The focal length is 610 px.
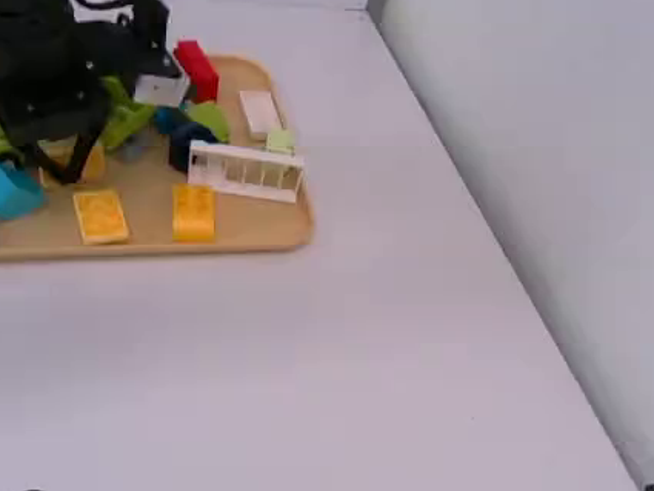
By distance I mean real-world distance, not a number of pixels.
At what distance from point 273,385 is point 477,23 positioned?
1.463ft

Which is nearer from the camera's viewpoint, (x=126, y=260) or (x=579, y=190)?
(x=126, y=260)

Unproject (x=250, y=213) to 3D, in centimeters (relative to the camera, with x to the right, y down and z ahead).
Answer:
(-6.6, -2.7, 53.0)

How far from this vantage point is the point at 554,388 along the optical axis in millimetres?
480

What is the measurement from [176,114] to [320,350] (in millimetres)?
256

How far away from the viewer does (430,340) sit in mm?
484

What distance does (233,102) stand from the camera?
24.59 inches

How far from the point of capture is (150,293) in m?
0.454

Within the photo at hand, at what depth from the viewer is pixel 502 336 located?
506 mm

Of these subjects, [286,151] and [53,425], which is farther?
[286,151]

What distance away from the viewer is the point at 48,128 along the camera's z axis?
0.399 m

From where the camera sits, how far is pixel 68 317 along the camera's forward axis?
425 millimetres

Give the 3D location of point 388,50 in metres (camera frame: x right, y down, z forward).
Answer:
(0.079, -0.247, 0.788)

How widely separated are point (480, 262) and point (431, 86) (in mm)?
272

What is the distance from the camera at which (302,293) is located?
0.487 metres

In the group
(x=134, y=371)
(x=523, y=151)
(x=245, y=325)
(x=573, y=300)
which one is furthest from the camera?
(x=523, y=151)

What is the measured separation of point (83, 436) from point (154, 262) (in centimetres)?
14.9

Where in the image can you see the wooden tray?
[230, 237]
